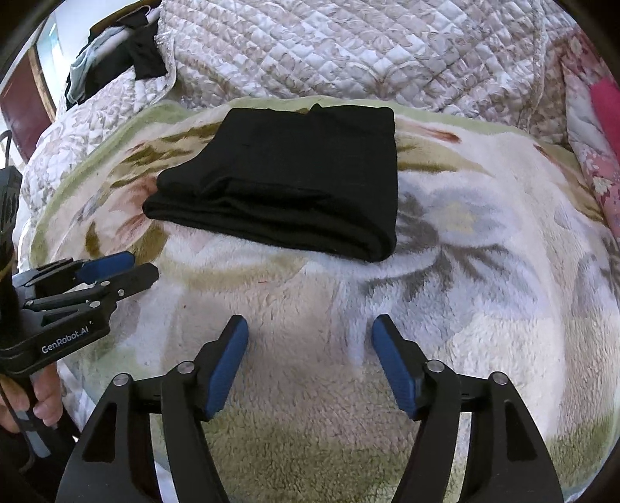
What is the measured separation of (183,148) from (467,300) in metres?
0.377

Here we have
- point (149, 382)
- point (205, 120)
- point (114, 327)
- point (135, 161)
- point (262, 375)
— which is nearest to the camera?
point (149, 382)

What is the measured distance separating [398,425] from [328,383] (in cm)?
4.0

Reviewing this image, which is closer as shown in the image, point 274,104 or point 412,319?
point 412,319

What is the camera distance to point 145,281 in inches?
5.55

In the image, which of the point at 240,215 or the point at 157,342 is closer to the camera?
the point at 157,342

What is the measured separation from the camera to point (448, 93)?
278 millimetres

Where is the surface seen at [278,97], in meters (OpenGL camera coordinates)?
(-0.058, 0.314, -0.384)

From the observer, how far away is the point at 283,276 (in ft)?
0.454

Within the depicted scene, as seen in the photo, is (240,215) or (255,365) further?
(240,215)

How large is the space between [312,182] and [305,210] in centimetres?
1.7

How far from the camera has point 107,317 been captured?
101 mm

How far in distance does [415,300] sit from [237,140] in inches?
8.54

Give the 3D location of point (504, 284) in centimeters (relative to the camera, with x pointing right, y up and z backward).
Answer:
(12.3, -1.6, -11.2)

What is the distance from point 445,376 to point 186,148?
0.378 meters

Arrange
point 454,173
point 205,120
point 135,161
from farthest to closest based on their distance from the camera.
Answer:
point 205,120
point 135,161
point 454,173

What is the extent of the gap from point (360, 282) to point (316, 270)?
0.027 meters

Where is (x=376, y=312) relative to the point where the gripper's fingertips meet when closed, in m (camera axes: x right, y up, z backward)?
(0.035, 0.008, 0.009)

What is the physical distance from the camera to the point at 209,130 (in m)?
0.308

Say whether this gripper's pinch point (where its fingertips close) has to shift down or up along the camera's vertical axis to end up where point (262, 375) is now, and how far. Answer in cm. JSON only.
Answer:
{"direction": "down", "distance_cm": 2.1}

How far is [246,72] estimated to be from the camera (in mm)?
354

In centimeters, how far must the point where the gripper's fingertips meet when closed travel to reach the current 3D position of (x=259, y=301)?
3.1

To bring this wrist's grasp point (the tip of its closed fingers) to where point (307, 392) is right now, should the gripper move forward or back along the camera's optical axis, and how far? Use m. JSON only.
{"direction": "back", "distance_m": 0.030}

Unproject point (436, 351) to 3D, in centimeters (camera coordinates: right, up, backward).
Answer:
(6.4, -4.6, -10.0)

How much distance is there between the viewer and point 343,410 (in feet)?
0.301

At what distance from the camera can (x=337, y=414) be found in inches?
3.57

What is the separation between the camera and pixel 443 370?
0.068 m
